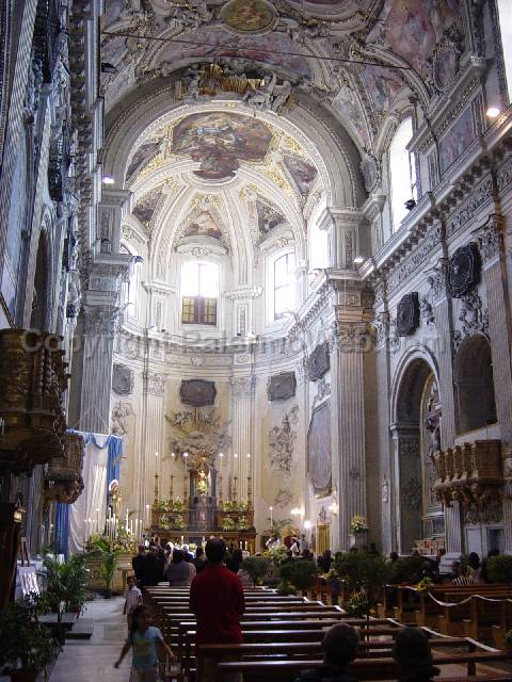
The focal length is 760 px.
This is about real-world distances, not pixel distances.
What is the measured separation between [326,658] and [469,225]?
14.9 meters

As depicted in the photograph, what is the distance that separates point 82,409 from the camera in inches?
875

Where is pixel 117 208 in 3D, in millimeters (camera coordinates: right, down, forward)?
(-4304, -4138, 23766)

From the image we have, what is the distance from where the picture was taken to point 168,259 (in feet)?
107

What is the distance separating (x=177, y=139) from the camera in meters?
27.5

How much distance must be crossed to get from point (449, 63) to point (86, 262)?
11.6 metres

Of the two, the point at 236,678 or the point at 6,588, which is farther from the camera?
the point at 6,588

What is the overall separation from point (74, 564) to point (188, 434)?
19.0m

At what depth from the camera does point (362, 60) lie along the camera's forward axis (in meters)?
22.0

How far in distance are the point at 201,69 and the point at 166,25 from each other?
2.69 meters

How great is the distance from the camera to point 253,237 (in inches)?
1297

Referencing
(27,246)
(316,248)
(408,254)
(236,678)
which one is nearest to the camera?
(236,678)

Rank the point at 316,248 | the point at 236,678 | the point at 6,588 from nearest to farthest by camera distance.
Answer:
the point at 236,678 → the point at 6,588 → the point at 316,248

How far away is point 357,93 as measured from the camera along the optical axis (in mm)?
23500

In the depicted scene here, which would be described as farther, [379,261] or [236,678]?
[379,261]

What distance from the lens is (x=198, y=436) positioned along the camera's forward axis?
3114cm

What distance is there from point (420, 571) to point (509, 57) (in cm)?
1098

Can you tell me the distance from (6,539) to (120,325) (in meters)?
19.8

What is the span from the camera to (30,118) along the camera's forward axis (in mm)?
10102

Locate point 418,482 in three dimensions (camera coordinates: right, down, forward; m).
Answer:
(4.47, 3.88, 20.94)

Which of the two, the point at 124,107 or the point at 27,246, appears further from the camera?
the point at 124,107

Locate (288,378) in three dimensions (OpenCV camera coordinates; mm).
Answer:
(1278, 1487, 29953)

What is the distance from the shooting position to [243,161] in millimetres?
29453
